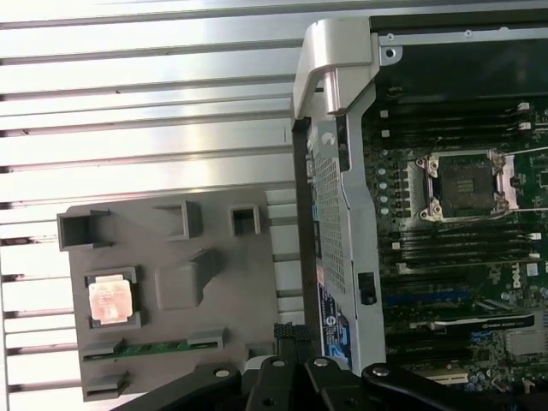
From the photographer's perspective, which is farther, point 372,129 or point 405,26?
point 372,129

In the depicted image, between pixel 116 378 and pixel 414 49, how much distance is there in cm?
40.2

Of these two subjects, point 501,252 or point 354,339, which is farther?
point 501,252

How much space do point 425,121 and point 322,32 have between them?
0.661 ft

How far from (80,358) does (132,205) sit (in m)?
0.174

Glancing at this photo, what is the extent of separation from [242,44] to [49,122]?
231 millimetres

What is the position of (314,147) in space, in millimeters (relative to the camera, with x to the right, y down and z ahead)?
(38, -57, 314)

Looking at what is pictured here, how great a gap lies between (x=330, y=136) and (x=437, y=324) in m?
0.196

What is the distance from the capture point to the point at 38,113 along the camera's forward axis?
0.372 m

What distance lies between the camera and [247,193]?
368 millimetres

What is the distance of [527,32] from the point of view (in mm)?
213

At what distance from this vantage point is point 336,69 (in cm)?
21.0

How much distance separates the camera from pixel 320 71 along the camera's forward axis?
0.707ft

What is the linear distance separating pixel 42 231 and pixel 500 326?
18.24 inches

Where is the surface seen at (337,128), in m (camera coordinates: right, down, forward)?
(0.042, -0.054, 0.224)

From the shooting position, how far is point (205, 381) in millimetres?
102

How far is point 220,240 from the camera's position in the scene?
0.366 metres

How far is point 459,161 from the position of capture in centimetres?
36.0

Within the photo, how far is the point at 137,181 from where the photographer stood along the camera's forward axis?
37.1 cm

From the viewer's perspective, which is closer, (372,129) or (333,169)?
(333,169)

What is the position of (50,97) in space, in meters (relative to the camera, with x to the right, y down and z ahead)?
(-0.248, -0.125, 0.371)
